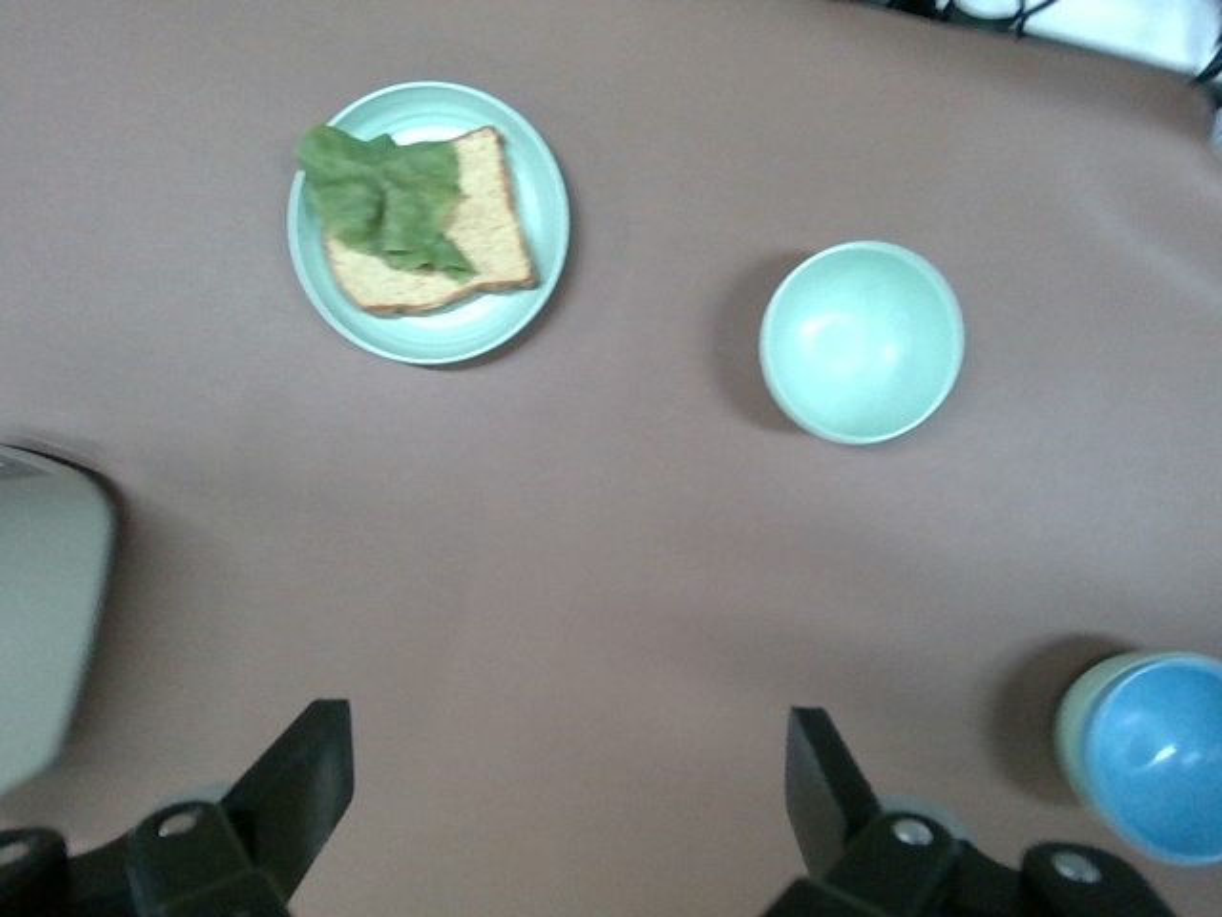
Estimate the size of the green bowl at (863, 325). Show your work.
True span: about 13.8 cm
Edge pixels: (789, 415), (935, 269)
Span in the image = sqrt((935 - 789)^2 + (415 - 269)^2) = 206 px
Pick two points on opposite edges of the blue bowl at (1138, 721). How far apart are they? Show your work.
True span: about 13.2 cm
Edge pixels: (1139, 654), (1139, 849)
Span in the image = 849 - 654 = 195 px
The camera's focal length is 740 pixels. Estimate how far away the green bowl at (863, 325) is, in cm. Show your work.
Depth = focal length * true span / span in the image = 740 * 13.8 / 206 = 49.6 cm
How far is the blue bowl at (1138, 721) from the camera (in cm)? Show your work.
Depth = focal length * true span / span in the image = 740 * 13.2 / 195 = 50.1 cm
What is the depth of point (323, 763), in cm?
13.6
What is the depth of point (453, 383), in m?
0.560
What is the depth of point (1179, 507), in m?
0.559
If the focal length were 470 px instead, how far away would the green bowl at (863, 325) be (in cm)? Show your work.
Depth = focal length * true span / span in the image = 470 * 13.8 / 206 = 31.5 cm
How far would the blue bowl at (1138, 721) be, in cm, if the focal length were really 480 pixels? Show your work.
Depth = focal length * true span / span in the image = 480 * 13.2 / 195 = 32.5 cm
